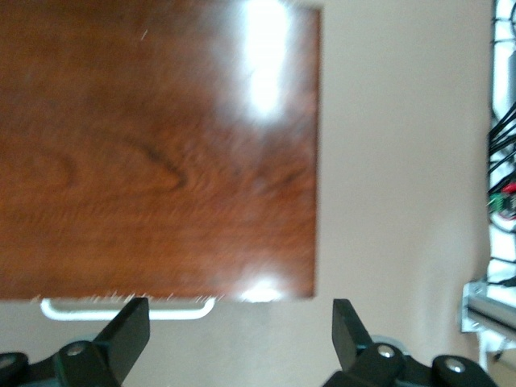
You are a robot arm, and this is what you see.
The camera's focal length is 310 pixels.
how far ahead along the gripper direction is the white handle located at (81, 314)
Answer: 13.9 cm
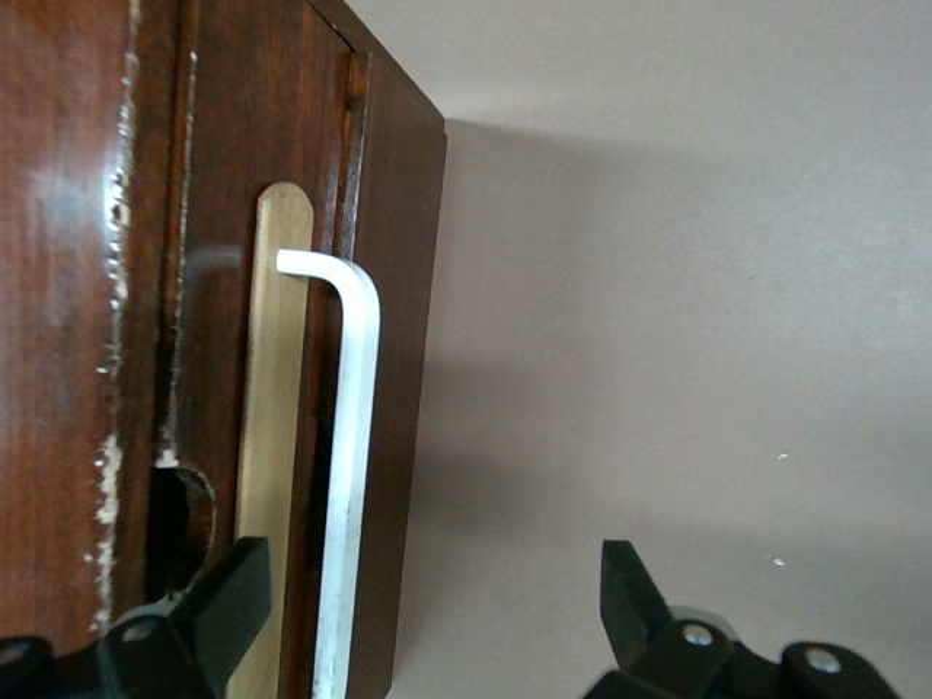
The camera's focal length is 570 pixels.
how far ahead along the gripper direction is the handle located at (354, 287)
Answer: 1.4 cm
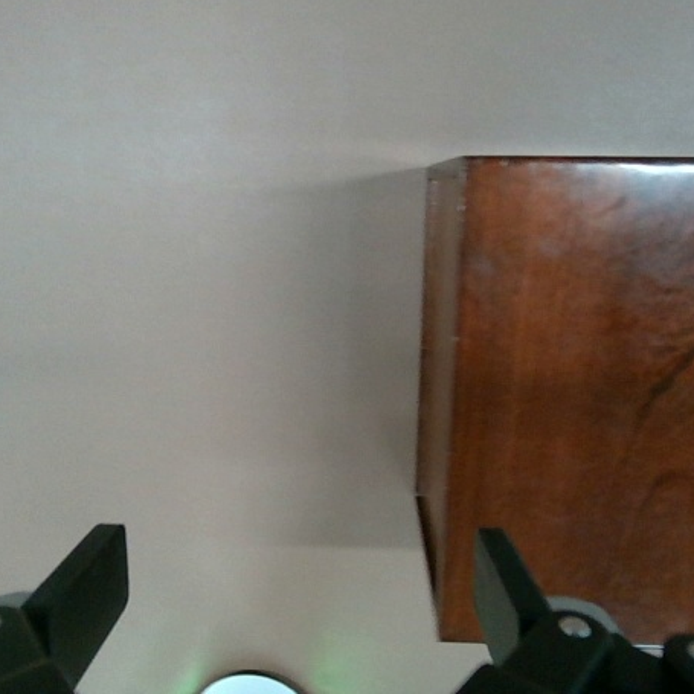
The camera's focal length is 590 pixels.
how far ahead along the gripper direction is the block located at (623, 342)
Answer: 21.5 cm
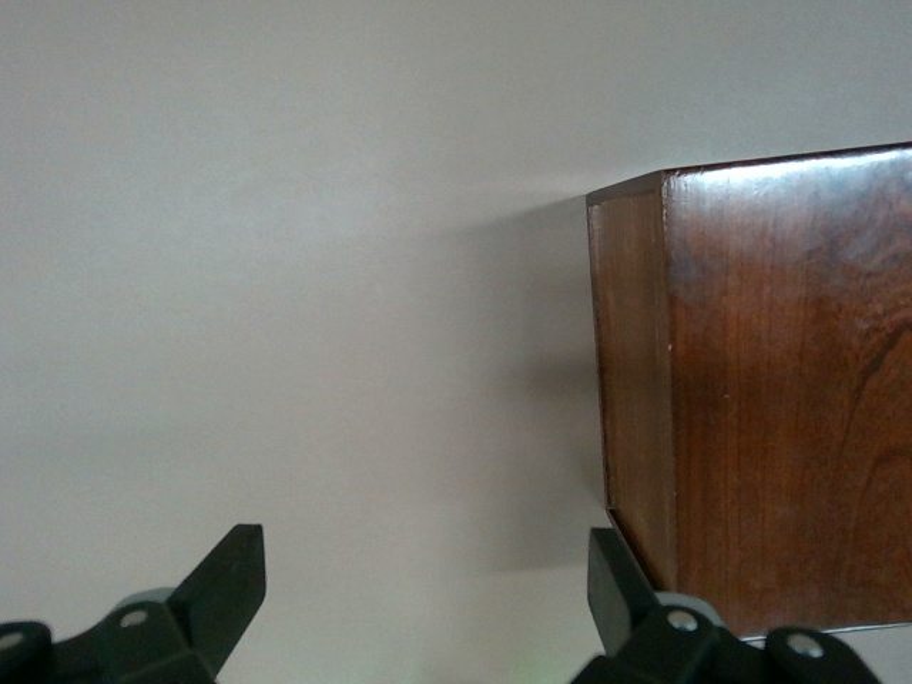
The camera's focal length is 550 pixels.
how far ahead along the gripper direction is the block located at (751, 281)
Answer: 19.9 cm
